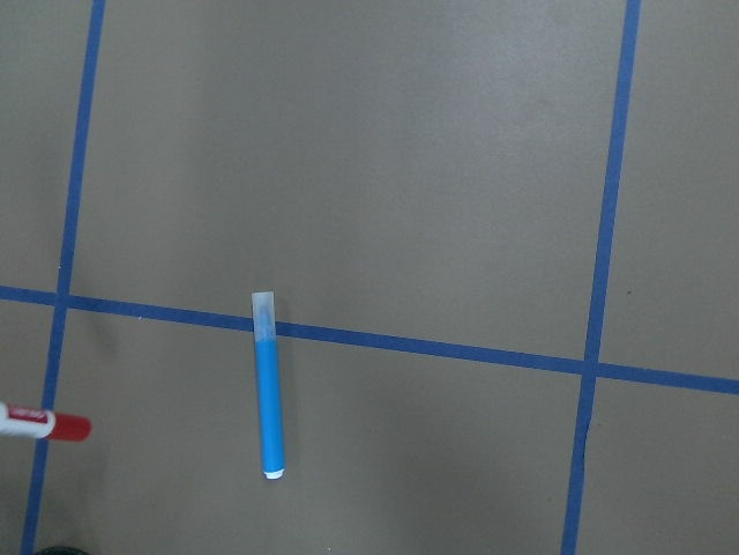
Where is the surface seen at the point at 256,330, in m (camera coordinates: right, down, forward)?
(-0.081, 0.039, 0.382)

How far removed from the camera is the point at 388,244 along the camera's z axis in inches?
15.37

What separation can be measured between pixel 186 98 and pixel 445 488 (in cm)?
34.6

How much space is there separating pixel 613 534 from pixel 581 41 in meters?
0.35

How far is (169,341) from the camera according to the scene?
0.40 meters

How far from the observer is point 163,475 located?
39.5 cm

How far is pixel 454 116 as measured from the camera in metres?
0.39

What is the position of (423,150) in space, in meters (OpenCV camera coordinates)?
(0.039, -0.091, 0.391)

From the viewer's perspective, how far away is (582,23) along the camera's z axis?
38.6 centimetres

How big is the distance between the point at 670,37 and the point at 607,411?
0.27m

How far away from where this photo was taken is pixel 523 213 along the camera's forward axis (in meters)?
0.39

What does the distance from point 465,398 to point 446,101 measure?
0.711ft

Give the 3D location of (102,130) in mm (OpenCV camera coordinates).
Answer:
(-205, -111, 407)

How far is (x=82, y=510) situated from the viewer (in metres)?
0.40

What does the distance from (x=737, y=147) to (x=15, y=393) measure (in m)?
0.56

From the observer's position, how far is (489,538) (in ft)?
1.24

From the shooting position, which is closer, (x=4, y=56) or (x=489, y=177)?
(x=489, y=177)

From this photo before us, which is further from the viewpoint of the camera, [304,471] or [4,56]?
[4,56]

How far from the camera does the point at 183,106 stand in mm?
404

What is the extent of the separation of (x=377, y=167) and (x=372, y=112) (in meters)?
0.04
